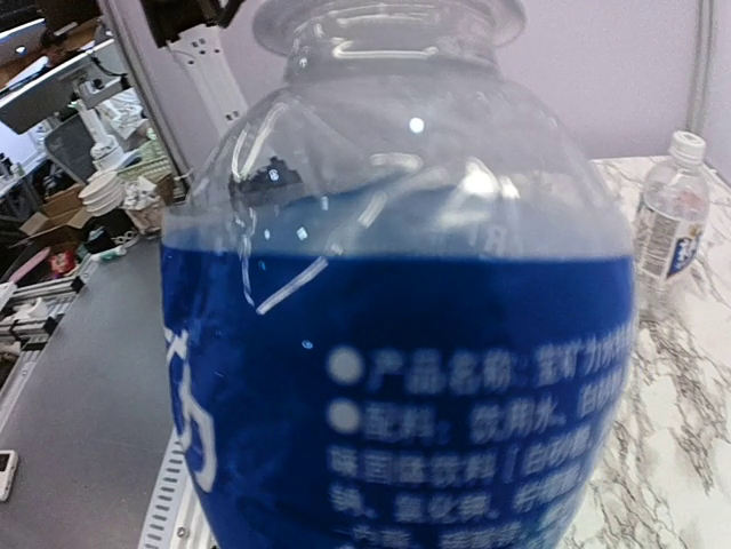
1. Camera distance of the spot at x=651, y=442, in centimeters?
25.1 cm.
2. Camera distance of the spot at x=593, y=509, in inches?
9.0 in.
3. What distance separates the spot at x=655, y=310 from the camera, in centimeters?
33.2 cm.
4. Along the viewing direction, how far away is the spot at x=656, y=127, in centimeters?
57.3 cm.
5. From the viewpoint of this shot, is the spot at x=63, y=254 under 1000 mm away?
Nope.
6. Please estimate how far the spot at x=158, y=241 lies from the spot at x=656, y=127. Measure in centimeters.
99.6 cm.
